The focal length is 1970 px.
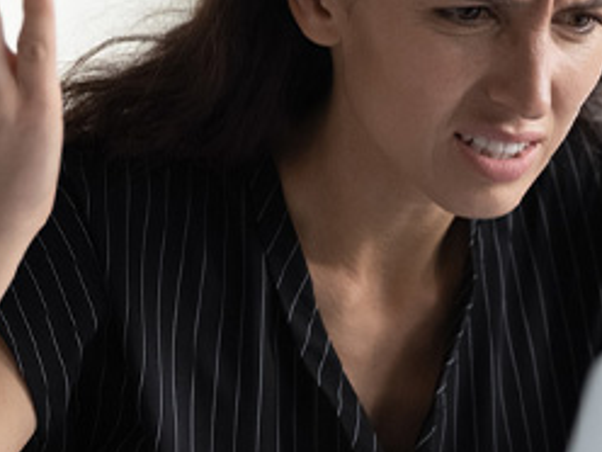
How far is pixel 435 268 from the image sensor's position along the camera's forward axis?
1.44 m

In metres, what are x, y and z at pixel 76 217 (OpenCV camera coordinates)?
(-0.14, -0.01, 1.30)

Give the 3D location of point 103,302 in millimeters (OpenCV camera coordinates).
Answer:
(-126, 49, 1283)

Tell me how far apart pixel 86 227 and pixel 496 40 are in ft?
0.96

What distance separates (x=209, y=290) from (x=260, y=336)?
0.05m

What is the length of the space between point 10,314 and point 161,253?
0.14m

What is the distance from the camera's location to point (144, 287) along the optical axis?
1299 mm

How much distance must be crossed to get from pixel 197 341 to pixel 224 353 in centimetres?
2

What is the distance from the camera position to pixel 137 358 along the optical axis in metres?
1.28

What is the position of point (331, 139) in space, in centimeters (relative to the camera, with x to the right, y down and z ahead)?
(2, -6, 141)

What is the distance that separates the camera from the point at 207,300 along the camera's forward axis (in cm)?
133

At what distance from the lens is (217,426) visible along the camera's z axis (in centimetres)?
130

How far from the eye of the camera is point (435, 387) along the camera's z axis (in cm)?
137

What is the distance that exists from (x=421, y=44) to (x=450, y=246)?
0.77ft

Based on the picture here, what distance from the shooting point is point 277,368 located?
1.32m

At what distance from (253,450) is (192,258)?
5.4 inches

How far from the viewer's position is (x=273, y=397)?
1313 mm

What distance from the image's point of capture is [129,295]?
4.23 ft
